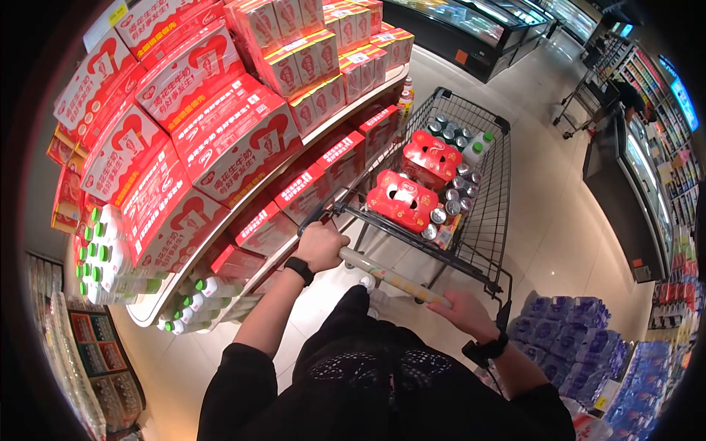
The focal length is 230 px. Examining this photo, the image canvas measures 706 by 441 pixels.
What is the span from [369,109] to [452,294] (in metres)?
0.70

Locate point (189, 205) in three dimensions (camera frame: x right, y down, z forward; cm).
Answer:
(-40.4, -5.9, 39.3)

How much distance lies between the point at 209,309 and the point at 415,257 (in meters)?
1.25

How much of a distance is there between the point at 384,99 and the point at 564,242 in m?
2.40

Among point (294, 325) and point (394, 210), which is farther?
point (294, 325)

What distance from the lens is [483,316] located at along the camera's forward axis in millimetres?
386

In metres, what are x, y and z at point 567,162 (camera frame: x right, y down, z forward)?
(2.580, -0.904, 1.969)

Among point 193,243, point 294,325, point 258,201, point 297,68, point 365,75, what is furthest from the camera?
point 294,325

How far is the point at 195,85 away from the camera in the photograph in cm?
35.0

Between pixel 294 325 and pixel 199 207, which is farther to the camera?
pixel 294 325

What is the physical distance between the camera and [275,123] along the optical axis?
43.8cm

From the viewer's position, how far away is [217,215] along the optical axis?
19.94 inches

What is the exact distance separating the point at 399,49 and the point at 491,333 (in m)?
0.86

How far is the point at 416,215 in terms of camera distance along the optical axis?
659mm

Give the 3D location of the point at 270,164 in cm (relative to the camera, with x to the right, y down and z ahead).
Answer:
(-25.5, -17.7, 53.4)

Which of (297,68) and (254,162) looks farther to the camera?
(254,162)

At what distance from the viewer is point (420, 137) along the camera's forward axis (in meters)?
0.75

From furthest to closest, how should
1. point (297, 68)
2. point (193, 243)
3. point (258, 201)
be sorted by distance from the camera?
1. point (258, 201)
2. point (193, 243)
3. point (297, 68)

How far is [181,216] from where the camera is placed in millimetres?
383

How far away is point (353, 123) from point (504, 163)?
0.60m

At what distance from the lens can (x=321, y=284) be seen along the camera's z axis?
1.42m

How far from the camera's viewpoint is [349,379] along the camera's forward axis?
0.22 metres

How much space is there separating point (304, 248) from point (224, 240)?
0.42 meters
